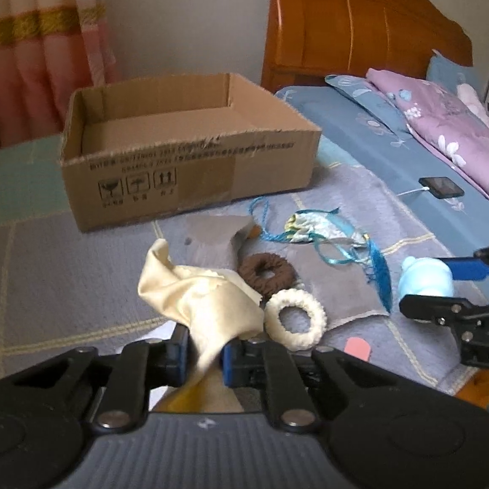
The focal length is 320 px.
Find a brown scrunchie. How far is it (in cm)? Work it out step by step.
Position in the image: (255, 264)
Opposite edges: (250, 255), (284, 289)
Size in the image = √((284 - 250)² + (289 - 255)²) = 48 px
Real size ≈ 3.8 cm
Distance from the camera = focal length × real size / size in the image = 320 × 3.8 / 48 = 25.3 cm
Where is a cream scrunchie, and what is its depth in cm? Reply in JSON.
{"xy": [292, 296], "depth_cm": 21.8}
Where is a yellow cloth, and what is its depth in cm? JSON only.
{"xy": [217, 306], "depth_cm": 13.8}
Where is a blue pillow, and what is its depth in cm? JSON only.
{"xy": [358, 89], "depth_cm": 94.7}
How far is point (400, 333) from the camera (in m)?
0.219
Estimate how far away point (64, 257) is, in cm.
26.3
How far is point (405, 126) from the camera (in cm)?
83.0
